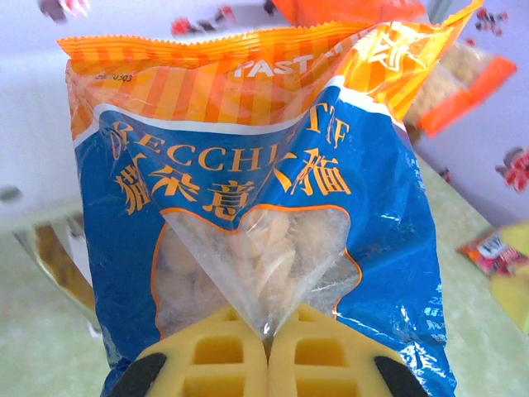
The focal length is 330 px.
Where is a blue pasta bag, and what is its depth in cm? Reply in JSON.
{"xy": [250, 182], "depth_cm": 10.8}
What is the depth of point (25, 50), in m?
0.429
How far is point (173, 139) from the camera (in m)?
0.118
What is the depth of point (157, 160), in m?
0.108
